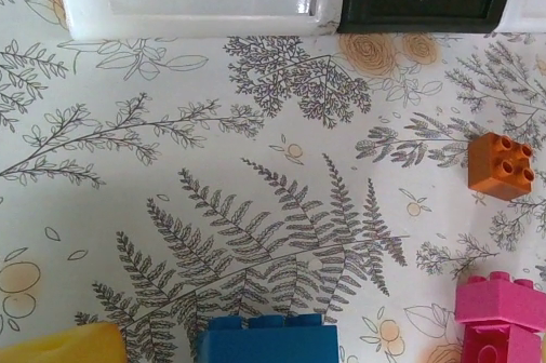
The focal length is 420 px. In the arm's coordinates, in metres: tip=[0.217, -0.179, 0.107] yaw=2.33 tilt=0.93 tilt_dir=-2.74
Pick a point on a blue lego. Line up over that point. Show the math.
Blue lego: at (281, 350)
Going straight down, the gripper lands at: (256, 349)
Offset right in the picture ~ 0.009 m
Offset up in the picture ~ 0.000 m
Picture right, in the arm's axes = (cos(yaw), sin(yaw)) = (cos(2.33), sin(2.33)) = (-0.688, 0.725)
Picture up, in the arm's axes = (-sin(yaw), cos(yaw)) = (-0.725, -0.688)
Move = offset right * picture right + offset up * picture up = 0.009 * (-0.688, 0.725) + 0.000 * (-0.725, -0.688) = (-0.006, 0.007) m
Goal = tip + move = (0.217, -0.179) + (-0.006, 0.007) = (0.211, -0.172) m
Distance to move = sqrt((-0.006)**2 + 0.007**2) = 0.009 m
Lined up before the move (within 0.02 m)? 0.009 < 0.02, so yes
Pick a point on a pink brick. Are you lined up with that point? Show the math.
Pink brick: at (497, 299)
Going straight down, the gripper lands at: (256, 349)
Offset right in the picture ~ 0.115 m
Offset up in the picture ~ 0.021 m
Picture right, in the arm's axes = (cos(yaw), sin(yaw)) = (cos(2.33), sin(2.33)) = (-0.688, 0.725)
Picture up, in the arm's axes = (-sin(yaw), cos(yaw)) = (-0.725, -0.688)
Move = offset right * picture right + offset up * picture up = 0.115 * (-0.688, 0.725) + 0.021 * (-0.725, -0.688) = (-0.094, 0.069) m
Goal = tip + move = (0.217, -0.179) + (-0.094, 0.069) = (0.123, -0.110) m
Distance to move = sqrt((-0.094)**2 + 0.069**2) = 0.117 m
Lined up (within 0.02 m)? 0.117 >= 0.02, so no
